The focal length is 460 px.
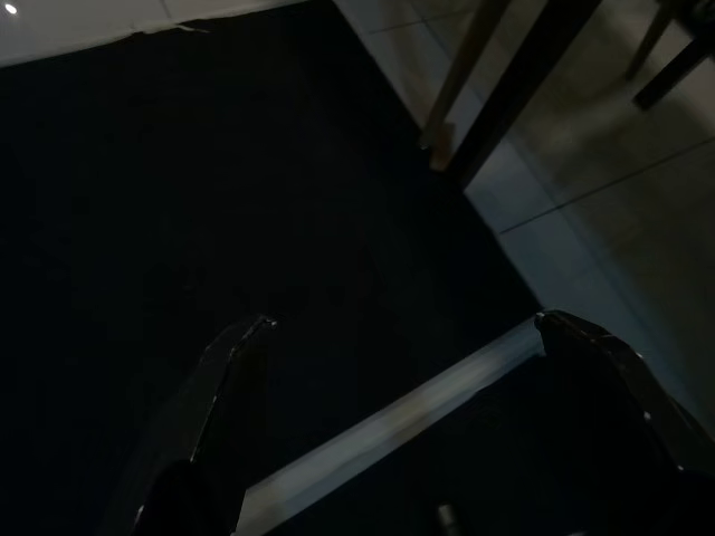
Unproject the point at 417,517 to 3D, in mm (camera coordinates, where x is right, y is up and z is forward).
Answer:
(81, -370, 656)

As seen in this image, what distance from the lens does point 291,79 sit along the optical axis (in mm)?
967

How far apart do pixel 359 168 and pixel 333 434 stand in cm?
50.8

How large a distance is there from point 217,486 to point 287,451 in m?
0.641

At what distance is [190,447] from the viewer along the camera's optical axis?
0.224 ft

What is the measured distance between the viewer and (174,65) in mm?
925

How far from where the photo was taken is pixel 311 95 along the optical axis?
0.961m

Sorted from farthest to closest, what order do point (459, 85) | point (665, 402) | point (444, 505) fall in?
1. point (459, 85)
2. point (444, 505)
3. point (665, 402)

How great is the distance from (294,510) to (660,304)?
0.797 m

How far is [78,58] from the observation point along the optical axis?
0.891 metres

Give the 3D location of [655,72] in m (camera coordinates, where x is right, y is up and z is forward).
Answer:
(0.800, 0.527, 1.225)

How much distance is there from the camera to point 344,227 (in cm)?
85.2

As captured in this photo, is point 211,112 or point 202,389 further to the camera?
point 211,112

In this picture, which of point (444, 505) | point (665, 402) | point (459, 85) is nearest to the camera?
point (665, 402)

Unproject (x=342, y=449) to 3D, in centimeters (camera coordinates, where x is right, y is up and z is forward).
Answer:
(-2.9, -27.8, 67.8)

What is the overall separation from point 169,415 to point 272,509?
643mm

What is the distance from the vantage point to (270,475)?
25.30 inches

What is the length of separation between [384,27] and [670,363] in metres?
0.958

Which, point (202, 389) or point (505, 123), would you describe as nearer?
point (202, 389)

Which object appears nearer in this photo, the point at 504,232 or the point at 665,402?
the point at 665,402

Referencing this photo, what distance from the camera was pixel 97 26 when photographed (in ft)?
3.043

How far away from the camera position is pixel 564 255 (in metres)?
0.908

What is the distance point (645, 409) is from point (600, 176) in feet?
3.590
